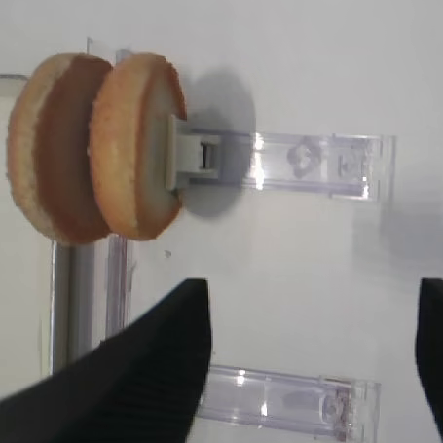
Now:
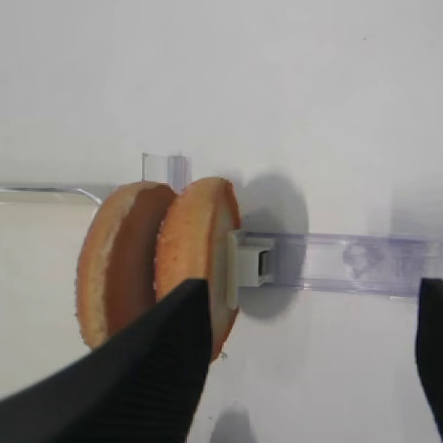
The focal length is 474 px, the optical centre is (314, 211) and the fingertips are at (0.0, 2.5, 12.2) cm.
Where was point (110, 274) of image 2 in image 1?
[41, 131]
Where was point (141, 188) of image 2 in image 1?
[78, 56]
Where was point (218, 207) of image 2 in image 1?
[156, 78]
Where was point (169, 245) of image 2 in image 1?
[102, 107]
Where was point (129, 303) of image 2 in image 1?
[63, 168]
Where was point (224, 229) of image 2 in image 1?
[165, 110]
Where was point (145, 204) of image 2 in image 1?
[82, 73]
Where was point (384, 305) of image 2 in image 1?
[325, 204]
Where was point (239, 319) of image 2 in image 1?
[182, 214]
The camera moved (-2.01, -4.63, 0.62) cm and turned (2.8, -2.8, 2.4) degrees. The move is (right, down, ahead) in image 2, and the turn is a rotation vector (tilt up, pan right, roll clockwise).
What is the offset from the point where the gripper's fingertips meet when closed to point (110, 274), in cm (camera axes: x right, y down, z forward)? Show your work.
Match in image 1: (41, 131)
Lens distortion: small
With the camera's turn undone = (41, 131) rotated by (-2.8, 2.8, -2.4) degrees = (70, 167)
Disparity in y = 167 − 274 = -107 px
Pixels from centre = 167 − 211 = -44 px
Depth = (focal length × move down − pixels from centre × move ahead) / disparity = (474 × (-4.63) − (-44) × 0.62) / (-107) = (-2194.62 − (-27.28)) / (-107) = -2167.34 / (-107) = 20.3 cm
Right of the camera = (x − centre x) × depth / focal length = (110 − 314) × 20.3 / 474 = -8.7 cm
Down from the camera = (y − centre y) × depth / focal length = (274 − 211) × 20.3 / 474 = 2.7 cm
From the fingertips = (right, down, depth) − fingertips = (-8.7, 2.7, 20.3) − (0.0, 2.5, 12.2) = (-8.7, 0.2, 8.1) cm
Between the fingers? no
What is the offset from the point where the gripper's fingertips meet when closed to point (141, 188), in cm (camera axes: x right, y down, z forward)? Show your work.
Match in image 1: (78, 56)
Lens distortion: small
With the camera's turn undone = (78, 56) rotated by (-2.8, 2.8, -2.4) degrees = (104, 94)
Disparity in y = 94 − 188 = -94 px
Pixels from centre = 94 − 211 = -117 px
Depth = (focal length × move down − pixels from centre × move ahead) / disparity = (474 × (-4.63) − (-117) × 0.62) / (-94) = (-2194.62 − (-72.54)) / (-94) = -2122.08 / (-94) = 22.6 cm
Right of the camera = (x − centre x) × depth / focal length = (141 − 314) × 22.6 / 474 = -8.2 cm
Down from the camera = (y − centre y) × depth / focal length = (188 − 211) × 22.6 / 474 = -1.1 cm
From the fingertips = (right, down, depth) − fingertips = (-8.2, -1.1, 22.6) − (0.0, 2.5, 12.2) = (-8.2, -3.6, 10.4) cm
Between the fingers? no
